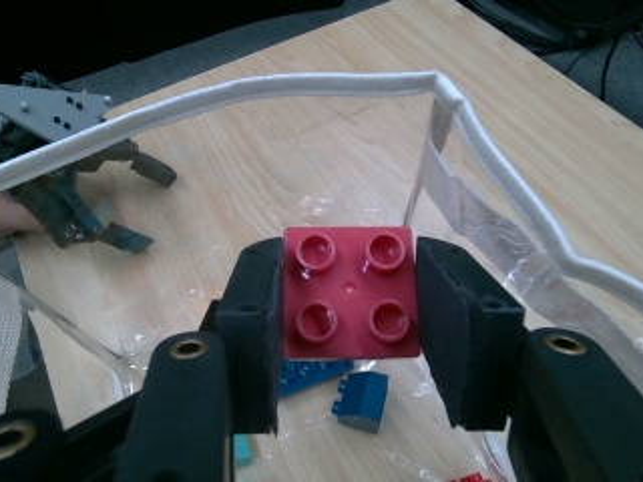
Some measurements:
Query: Straight-line distance, the red brick at pixel (352, 294) to the spot at (433, 173) (inches)? No need to be exact. Leave out the unit.
Result: 5
Query: Out of the spot at (611, 336) and the red brick at pixel (352, 294), which one is the farther away?
Result: spot at (611, 336)
Query: What's the camera depth reading for the spot at (89, 107) (inches)? No need to be exact. Leave out the unit.
Result: 12
Query: Work out how far the spot at (226, 39) is from the camera's viewpoint. (in inches) No need to be exact. Leave out the unit.
Result: 59
Query: Depth to the spot at (433, 173), please. (in inches) No need to be exact. Leave out the unit.
Result: 8
Query: What is the distance between the spot at (621, 237) and the spot at (467, 131), measured point to point (inches)? No need to be exact. Leave out the unit.
Result: 12
Query: I'd like the distance from the camera to the spot at (621, 237). (in inches) No need to be exact. Leave out the unit.
Result: 15
Query: how far away is the spot at (611, 336) from the spot at (617, 35)
(in inches) No need to be exact. Leave out the unit.
Result: 71
